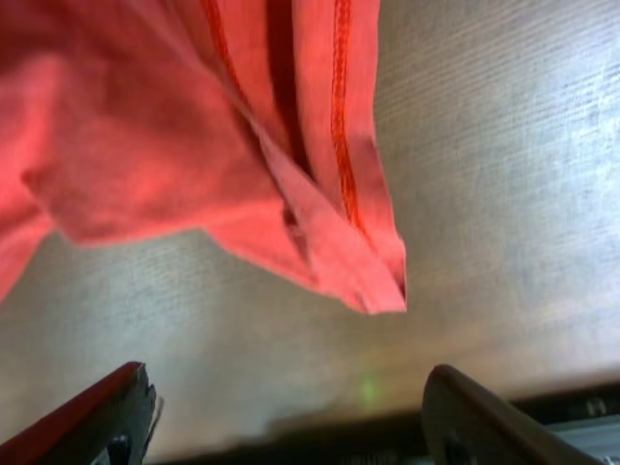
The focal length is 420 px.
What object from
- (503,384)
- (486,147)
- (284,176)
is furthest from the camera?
(503,384)

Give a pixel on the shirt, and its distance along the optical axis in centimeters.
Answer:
(317, 221), 16.0 centimeters

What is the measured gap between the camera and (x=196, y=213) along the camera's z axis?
0.164 metres

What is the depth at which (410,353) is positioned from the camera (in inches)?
10.23

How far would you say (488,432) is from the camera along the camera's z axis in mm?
69

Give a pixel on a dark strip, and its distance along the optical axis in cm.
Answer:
(614, 401), 27.4 cm

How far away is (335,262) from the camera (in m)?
0.176

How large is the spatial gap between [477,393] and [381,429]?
276 mm

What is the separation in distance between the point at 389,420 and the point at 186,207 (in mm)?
238

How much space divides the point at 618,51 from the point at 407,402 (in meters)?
0.237

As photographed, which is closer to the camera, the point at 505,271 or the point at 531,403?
the point at 505,271

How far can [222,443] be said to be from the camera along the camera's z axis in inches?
13.97

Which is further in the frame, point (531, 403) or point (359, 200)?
point (531, 403)

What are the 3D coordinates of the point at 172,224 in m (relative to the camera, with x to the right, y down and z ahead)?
(-0.055, -0.003, 0.165)

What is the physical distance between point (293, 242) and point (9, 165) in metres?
0.123

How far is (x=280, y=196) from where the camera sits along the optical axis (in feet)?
0.553

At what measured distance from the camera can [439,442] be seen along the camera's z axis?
0.290 feet

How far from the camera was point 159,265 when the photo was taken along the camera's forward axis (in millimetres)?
224

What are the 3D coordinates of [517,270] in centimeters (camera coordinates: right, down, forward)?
(10.2, 1.9, 21.3)
